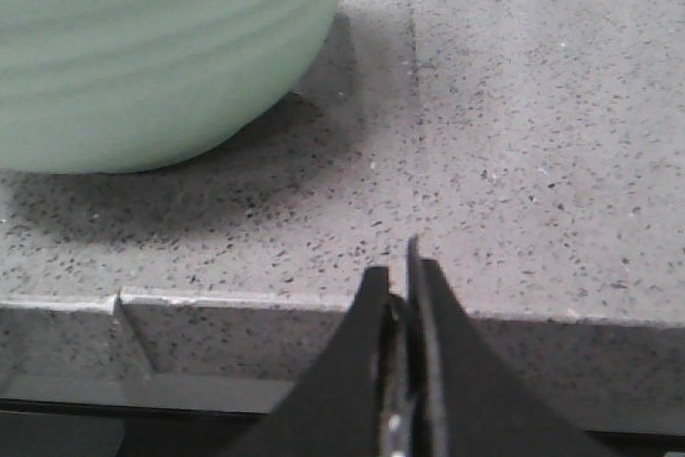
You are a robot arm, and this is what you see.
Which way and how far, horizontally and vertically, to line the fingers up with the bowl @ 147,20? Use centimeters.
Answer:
left: 6.8 centimetres, then up: 4.3 centimetres
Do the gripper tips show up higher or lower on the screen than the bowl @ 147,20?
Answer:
lower
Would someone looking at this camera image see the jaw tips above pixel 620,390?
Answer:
yes
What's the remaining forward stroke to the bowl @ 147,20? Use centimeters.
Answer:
6.6 centimetres
